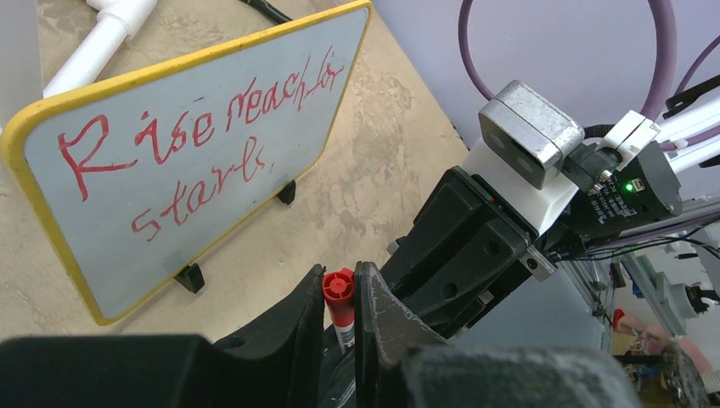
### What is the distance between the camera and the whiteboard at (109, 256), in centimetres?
roughly 23.1 cm

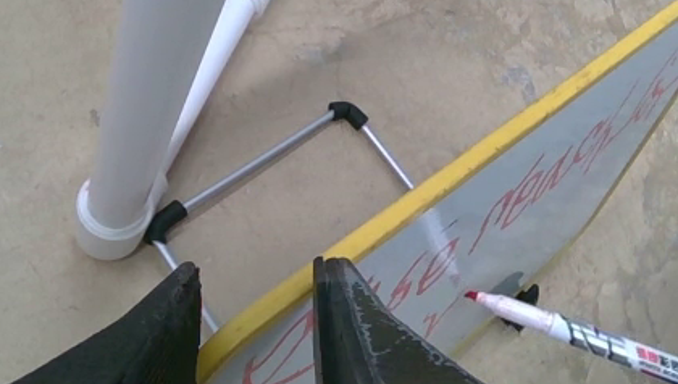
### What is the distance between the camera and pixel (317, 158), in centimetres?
roughly 40.9 cm

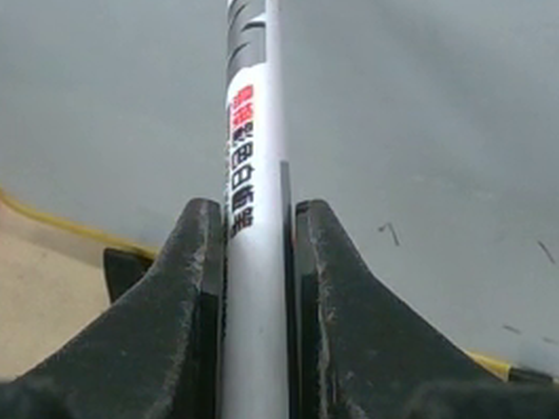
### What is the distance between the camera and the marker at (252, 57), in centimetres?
roughly 15.9 cm

